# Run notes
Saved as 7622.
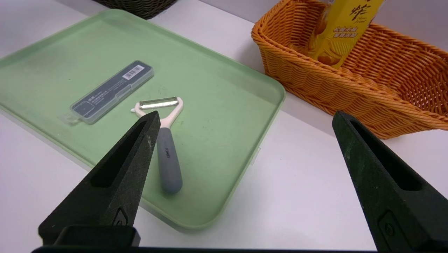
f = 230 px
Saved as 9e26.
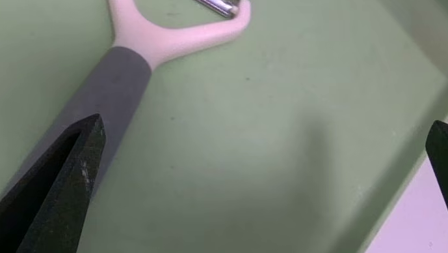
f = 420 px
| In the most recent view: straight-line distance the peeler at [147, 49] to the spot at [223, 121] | 1.6 inches |
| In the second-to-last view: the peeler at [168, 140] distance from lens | 10.7 inches |
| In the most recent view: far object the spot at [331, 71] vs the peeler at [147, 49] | the spot at [331, 71] |
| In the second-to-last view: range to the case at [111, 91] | 12.2 inches |
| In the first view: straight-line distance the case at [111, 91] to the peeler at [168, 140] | 4.5 inches |
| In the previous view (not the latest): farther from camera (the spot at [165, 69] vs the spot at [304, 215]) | the spot at [165, 69] |
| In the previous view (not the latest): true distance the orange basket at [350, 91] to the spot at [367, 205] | 9.7 inches |
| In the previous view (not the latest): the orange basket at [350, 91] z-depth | 11.5 inches |
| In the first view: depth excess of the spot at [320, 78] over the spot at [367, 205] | 8.4 inches |
